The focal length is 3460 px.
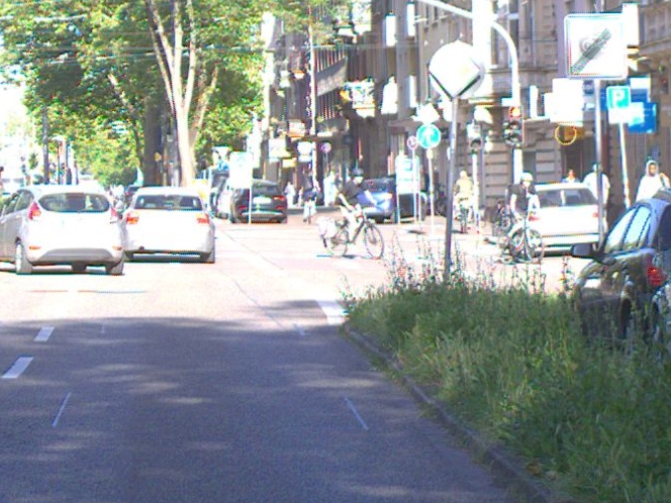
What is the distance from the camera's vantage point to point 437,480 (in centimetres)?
1834

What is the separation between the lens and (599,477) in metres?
16.2

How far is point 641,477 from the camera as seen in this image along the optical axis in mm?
14921

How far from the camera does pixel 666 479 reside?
47.7ft

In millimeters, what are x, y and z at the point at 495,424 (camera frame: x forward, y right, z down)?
(21064, 972, 1045)

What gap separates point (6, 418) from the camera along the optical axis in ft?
73.1

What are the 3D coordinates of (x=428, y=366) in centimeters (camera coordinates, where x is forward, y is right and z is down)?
(2715, 73, 90)

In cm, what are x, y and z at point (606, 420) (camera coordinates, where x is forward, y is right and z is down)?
(1677, 131, 81)

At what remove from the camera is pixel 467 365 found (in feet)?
79.7

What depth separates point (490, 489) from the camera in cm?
1793

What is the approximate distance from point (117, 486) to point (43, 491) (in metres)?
0.57

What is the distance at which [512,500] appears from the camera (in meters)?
17.2

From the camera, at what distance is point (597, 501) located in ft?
50.4
